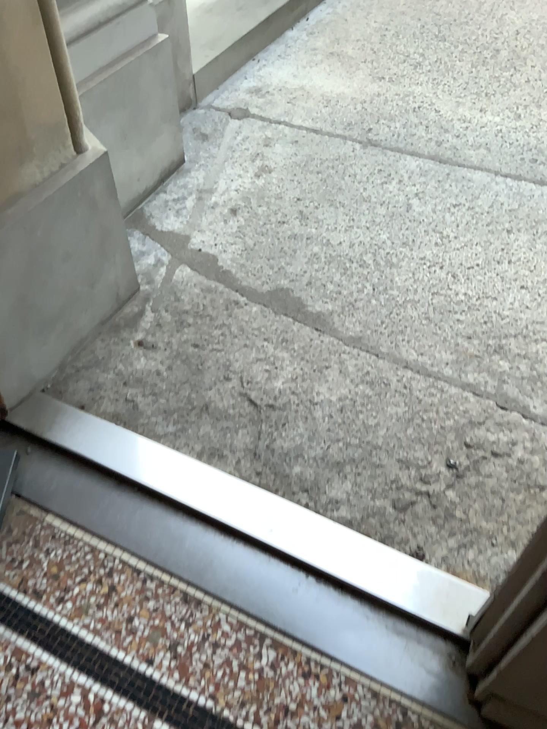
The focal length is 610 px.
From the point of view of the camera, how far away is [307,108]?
9.01 ft

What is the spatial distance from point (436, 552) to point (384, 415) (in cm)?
38

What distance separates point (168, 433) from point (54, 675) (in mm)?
589

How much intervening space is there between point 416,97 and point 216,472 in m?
2.16

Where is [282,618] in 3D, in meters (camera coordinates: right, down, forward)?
(0.02, 0.53, 1.24)

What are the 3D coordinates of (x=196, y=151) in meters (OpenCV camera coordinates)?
(-0.31, -0.85, 2.52)

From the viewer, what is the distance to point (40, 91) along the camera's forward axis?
4.39ft

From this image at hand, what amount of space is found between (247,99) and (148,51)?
2.89 ft

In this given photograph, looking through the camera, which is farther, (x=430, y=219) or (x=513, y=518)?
(x=430, y=219)

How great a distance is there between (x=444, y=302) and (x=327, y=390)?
0.52m

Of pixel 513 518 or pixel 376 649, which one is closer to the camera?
pixel 376 649

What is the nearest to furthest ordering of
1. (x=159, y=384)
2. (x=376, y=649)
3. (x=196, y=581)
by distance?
(x=376, y=649) < (x=196, y=581) < (x=159, y=384)

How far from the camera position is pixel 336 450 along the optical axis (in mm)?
1512

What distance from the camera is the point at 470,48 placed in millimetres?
3174

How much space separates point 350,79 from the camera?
294 cm

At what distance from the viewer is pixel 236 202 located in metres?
2.26

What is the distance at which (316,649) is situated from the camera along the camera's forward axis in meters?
1.20

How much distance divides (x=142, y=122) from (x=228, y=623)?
1.61m

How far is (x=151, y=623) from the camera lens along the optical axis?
4.04 feet

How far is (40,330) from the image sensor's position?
1.54 meters

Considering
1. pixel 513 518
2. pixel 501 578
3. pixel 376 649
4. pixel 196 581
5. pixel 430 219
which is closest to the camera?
pixel 501 578

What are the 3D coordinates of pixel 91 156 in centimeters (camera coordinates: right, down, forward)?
(-45, -50, 151)

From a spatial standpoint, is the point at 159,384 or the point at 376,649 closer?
the point at 376,649
